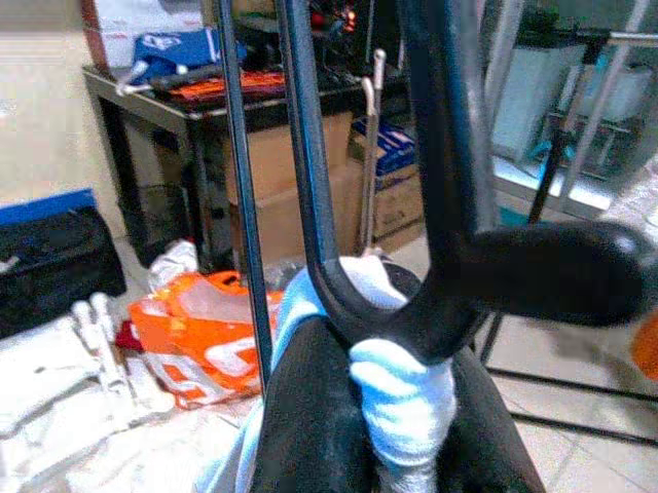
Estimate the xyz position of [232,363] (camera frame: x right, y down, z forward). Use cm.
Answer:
(-22.8, 28.7, 98.5)

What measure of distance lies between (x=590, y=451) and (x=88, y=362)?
129.3 centimetres

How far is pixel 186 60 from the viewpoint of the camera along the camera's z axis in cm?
118.2

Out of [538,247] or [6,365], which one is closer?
[538,247]

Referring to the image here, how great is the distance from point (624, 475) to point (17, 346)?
1.595 metres

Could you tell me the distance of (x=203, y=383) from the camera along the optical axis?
39.74 inches

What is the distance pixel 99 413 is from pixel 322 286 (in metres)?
1.197

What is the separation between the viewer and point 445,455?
0.061 metres

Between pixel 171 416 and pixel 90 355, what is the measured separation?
0.295 m

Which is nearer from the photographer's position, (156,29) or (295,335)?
(295,335)

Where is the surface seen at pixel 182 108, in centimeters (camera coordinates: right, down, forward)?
(-35.0, -32.2, 98.7)

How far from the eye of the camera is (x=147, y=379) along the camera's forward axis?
1.113 m

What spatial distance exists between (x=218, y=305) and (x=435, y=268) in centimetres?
99.1

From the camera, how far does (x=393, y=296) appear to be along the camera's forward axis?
73mm

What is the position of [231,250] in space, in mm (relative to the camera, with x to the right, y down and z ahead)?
(-285, 22, 1217)

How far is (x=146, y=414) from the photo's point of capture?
3.347 feet

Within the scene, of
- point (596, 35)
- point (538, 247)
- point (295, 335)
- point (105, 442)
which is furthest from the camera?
point (105, 442)

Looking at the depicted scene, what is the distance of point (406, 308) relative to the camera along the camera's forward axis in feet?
0.196

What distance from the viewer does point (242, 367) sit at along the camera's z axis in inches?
39.09

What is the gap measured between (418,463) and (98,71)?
5.191 feet

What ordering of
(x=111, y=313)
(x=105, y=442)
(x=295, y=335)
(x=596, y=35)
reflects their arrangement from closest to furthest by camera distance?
(x=295, y=335)
(x=596, y=35)
(x=105, y=442)
(x=111, y=313)

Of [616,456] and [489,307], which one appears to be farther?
[616,456]

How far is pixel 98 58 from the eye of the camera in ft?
4.411
